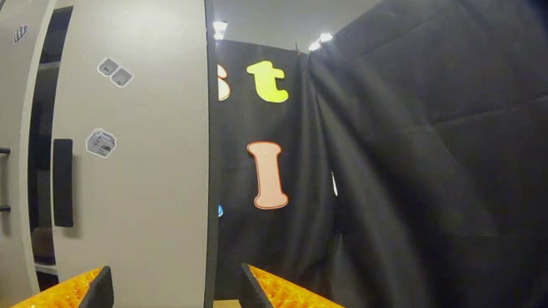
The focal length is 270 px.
Measured point to point, the point at (288, 236) and the grey shoe cabinet @ (141, 203) are 866 millimetres apart.
In camera coordinates, the grey shoe cabinet @ (141, 203) has a depth of 310 millimetres.
The estimated depth of the point at (158, 106) from the camera is 335 millimetres.
The real-world distance between the point at (311, 189) and the point at (169, 111) is approximately 896 millimetres.
From the lens, the point at (236, 159) is about 1078 millimetres away.
The distance from the camera to the point at (358, 55) is 1007 millimetres.
